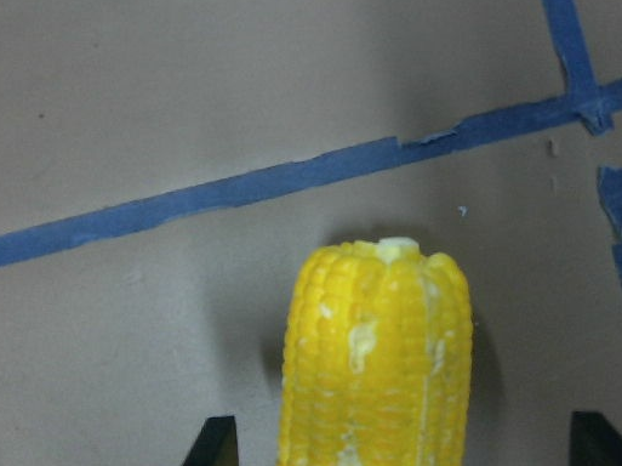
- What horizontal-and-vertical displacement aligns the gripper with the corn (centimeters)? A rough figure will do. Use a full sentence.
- The in-plane displacement between the gripper axis and the corn amounts to 1 centimeter to the left and 3 centimeters up.
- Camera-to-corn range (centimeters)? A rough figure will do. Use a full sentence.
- The distance from the camera to the corn is 14 centimeters.
